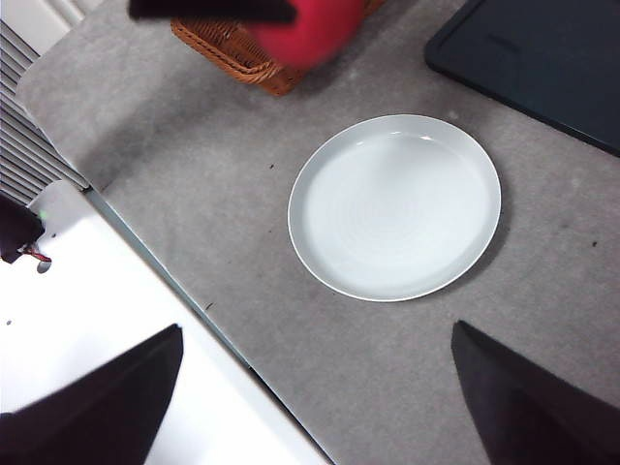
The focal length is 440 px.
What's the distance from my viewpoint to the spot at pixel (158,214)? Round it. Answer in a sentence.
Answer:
The estimated depth of the spot at pixel (158,214) from the camera is 48 centimetres.
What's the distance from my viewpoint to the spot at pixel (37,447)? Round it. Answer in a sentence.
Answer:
The estimated depth of the spot at pixel (37,447) from the camera is 7 centimetres.
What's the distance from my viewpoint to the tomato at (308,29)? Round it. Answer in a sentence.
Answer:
The estimated depth of the tomato at (308,29) from the camera is 23 centimetres.
